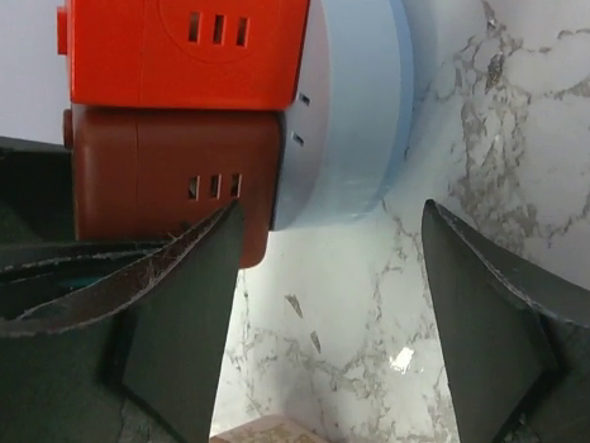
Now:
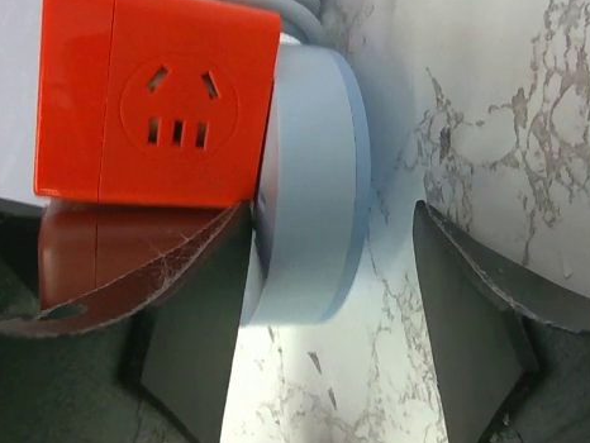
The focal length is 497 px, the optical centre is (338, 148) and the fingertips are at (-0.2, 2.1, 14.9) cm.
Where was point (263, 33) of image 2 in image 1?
out of view
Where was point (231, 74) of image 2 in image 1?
out of view
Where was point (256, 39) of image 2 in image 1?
out of view
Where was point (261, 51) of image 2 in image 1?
out of view
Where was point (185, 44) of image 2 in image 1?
out of view
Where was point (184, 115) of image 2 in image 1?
[224, 10]
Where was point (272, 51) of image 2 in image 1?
out of view
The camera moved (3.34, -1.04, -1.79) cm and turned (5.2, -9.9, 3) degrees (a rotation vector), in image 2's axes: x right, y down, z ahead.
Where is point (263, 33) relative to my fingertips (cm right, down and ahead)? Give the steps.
In image 1: out of view, so can't triangulate
Depth ≈ 14.3 cm
Right of the camera = (x − centre x) × depth ÷ focal length = (263 − 338) × 14.3 ÷ 497 = -2.2 cm
Down from the camera = (y − centre y) × depth ÷ focal length = (33 − 148) × 14.3 ÷ 497 = -3.3 cm
From the fingertips = (right, down, depth) − fingertips = (-2.2, -3.3, 14.3) − (-0.2, 2.1, 14.9) = (-2.0, -5.4, -0.6) cm
If I closed now, would that point be between the fingertips? no
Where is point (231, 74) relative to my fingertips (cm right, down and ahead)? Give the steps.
In image 1: out of view, so can't triangulate
Depth ≈ 14.2 cm
Right of the camera = (x − centre x) × depth ÷ focal length = (231 − 338) × 14.2 ÷ 497 = -3.1 cm
Down from the camera = (y − centre y) × depth ÷ focal length = (74 − 148) × 14.2 ÷ 497 = -2.1 cm
From the fingertips = (right, down, depth) − fingertips = (-3.1, -2.1, 14.2) − (-0.2, 2.1, 14.9) = (-2.9, -4.2, -0.7) cm
If I closed now, would that point be between the fingertips? no
